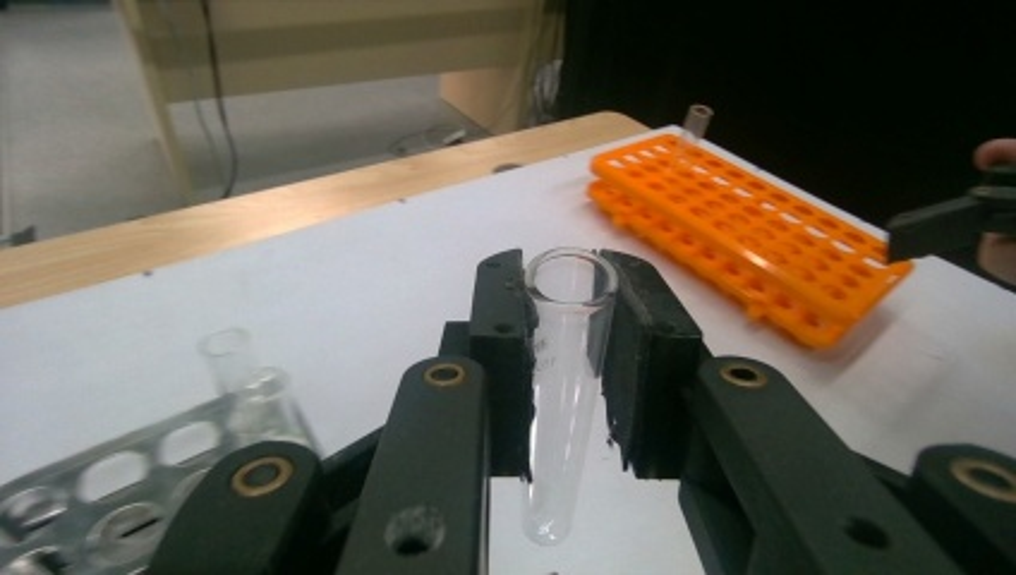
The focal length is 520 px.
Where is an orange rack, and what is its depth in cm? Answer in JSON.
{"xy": [777, 252], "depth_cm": 38.0}
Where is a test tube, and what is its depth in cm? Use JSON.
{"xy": [569, 276], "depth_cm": 10.4}
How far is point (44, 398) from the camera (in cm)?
27.5
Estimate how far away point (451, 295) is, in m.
0.38
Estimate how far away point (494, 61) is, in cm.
179.2
